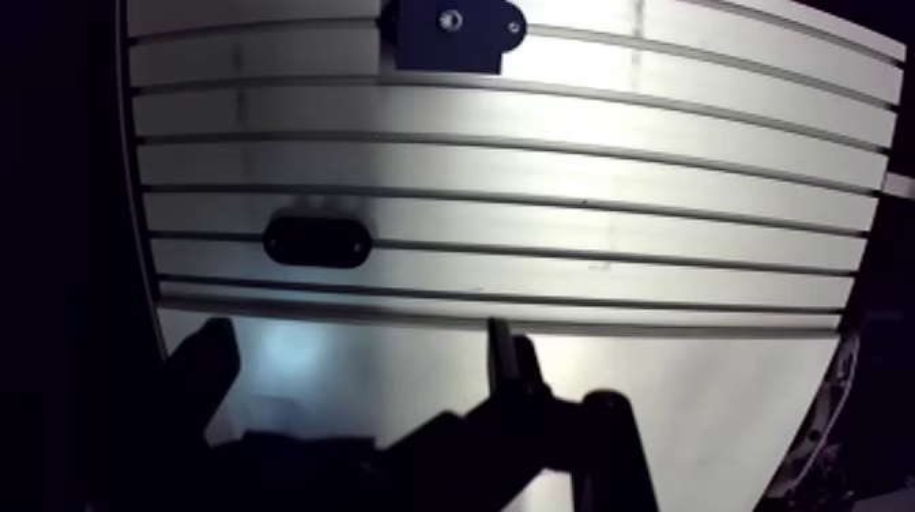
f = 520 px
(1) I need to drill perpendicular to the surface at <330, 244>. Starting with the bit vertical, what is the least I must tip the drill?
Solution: About 15°.
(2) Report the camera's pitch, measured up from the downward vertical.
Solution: About 22°.
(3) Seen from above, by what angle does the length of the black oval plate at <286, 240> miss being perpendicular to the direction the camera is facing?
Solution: About 5°.
